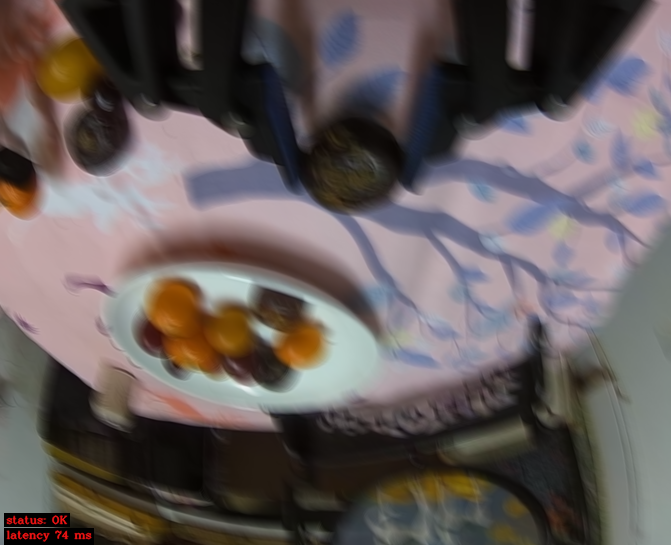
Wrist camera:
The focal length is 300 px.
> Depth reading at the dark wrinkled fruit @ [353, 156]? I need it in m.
0.100 m.
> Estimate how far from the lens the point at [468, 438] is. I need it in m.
0.328 m.
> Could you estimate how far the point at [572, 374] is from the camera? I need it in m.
1.038 m.
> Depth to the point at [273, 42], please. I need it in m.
0.106 m.
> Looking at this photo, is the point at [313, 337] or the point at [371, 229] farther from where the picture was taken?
The point at [313, 337].
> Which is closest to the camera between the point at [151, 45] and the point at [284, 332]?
The point at [151, 45].
